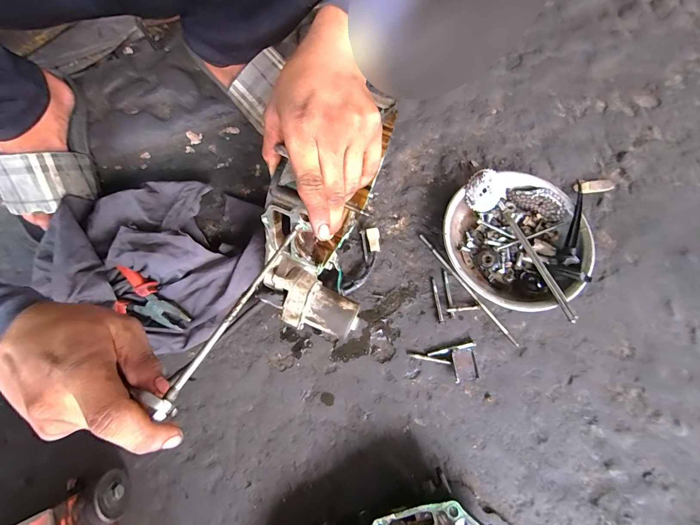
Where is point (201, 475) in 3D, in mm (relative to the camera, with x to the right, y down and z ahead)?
(-182, 261, 367)

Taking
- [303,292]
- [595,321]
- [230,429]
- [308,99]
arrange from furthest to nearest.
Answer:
[595,321] → [230,429] → [303,292] → [308,99]

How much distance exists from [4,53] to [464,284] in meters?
0.65

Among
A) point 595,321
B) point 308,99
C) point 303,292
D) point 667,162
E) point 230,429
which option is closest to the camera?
point 308,99

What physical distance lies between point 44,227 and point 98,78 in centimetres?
25.9

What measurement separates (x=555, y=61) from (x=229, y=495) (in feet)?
2.88

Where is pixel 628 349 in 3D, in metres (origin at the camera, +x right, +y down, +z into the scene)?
(0.397, 0.124, 0.428)

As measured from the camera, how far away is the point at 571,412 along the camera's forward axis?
40.4cm

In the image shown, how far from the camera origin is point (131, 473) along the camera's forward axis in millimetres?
363

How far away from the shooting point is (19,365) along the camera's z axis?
0.18 m

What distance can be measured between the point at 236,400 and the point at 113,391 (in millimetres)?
247

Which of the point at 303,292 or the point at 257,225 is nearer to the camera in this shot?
the point at 303,292

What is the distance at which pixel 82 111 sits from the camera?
0.46 metres

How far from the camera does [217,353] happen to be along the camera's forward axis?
0.41 metres

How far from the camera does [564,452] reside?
39.1 cm

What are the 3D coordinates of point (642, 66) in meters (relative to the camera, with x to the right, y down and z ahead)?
(0.565, -0.379, 0.581)

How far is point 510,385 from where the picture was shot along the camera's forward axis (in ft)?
1.35

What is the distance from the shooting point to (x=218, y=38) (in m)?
0.37

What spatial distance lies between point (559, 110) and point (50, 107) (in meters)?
0.80

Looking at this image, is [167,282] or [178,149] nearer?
[167,282]

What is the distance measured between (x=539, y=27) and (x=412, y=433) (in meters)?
0.77

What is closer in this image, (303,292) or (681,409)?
(303,292)

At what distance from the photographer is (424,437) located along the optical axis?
391mm
